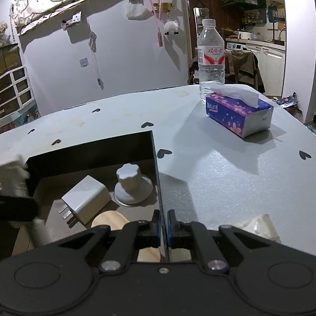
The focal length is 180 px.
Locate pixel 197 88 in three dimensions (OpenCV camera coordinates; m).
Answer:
(0.126, -0.230, 0.556)

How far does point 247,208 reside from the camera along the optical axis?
19.0 cm

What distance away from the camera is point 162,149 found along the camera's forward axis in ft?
1.007

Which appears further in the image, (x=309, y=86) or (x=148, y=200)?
(x=309, y=86)

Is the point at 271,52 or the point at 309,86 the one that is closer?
the point at 309,86

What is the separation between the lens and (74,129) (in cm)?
43.8

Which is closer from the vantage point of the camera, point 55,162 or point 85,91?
point 55,162

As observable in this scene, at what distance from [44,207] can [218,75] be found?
17.76 inches

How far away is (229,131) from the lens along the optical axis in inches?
12.85

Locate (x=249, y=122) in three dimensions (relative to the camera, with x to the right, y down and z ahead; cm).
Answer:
(15.8, -6.3, 28.1)

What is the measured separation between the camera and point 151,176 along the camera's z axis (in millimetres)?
249

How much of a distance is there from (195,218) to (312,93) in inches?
63.89

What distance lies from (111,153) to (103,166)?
0.081ft

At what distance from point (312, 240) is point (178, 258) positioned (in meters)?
0.158

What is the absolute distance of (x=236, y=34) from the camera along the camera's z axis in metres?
2.188

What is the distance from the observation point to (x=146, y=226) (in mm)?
88

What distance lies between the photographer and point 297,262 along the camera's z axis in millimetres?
42
